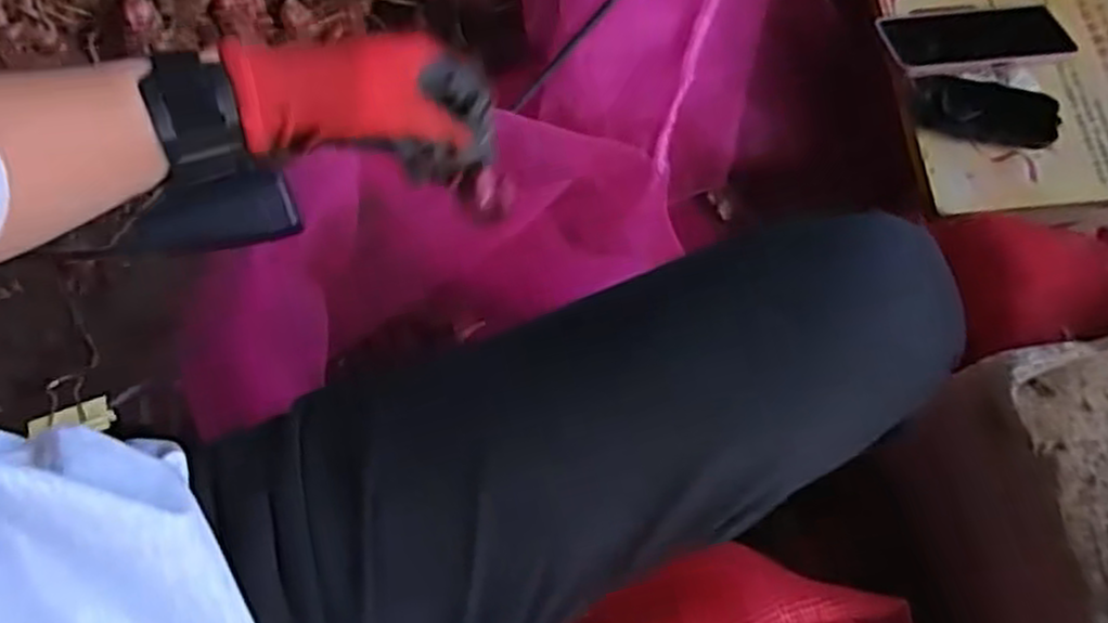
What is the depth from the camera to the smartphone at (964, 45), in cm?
75.3
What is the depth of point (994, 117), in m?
0.70
